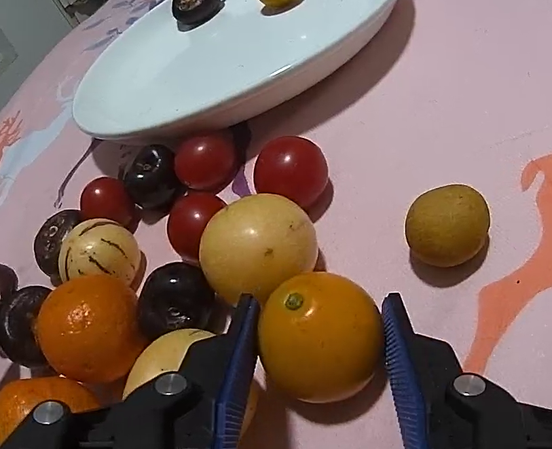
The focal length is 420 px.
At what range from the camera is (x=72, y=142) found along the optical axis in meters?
0.319

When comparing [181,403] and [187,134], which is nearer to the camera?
[181,403]

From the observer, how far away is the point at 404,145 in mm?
173

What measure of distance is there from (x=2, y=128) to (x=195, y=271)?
0.440 m

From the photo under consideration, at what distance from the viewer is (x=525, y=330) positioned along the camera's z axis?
107 millimetres

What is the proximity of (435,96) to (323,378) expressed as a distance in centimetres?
14.5

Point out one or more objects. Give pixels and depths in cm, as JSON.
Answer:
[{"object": "orange fruit", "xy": [320, 336], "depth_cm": 10.2}, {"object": "lone brownish fruit", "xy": [447, 225], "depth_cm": 12.0}]

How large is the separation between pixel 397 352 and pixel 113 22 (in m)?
0.604

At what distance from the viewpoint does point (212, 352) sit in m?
0.093

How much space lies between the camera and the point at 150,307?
0.142 metres

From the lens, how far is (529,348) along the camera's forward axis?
0.338ft

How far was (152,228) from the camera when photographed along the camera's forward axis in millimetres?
208

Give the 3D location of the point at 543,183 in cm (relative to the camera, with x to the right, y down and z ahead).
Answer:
(9.9, -1.5, 13.3)

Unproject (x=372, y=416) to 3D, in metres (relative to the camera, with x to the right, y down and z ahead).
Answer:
(0.027, 0.057, 0.113)

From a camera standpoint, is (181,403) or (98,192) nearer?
(181,403)

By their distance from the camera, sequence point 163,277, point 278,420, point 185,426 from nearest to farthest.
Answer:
point 185,426 < point 278,420 < point 163,277

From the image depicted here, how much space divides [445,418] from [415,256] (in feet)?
0.254

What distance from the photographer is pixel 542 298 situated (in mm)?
110
